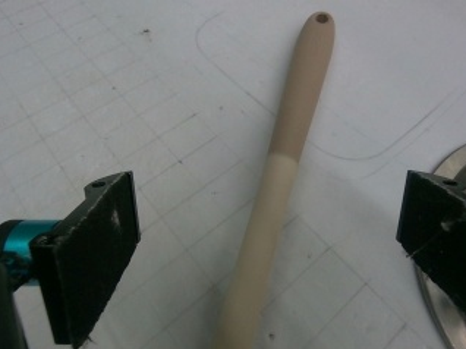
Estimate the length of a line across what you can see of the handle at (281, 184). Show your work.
Physical size ≈ 1.4 cm
Edge pixels: (261, 179), (292, 187)
Apparent size = √((292 - 261)² + (187 - 179)²) = 32 px
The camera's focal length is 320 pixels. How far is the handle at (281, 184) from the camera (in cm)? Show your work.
Depth = focal length · physical size / apparent size = 320 · 1.4 / 32 = 14.0 cm
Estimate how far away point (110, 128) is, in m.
0.17
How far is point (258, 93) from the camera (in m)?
0.18
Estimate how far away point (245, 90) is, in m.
0.18
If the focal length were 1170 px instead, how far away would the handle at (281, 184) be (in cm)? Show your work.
Depth = focal length · physical size / apparent size = 1170 · 1.4 / 32 = 51.2 cm
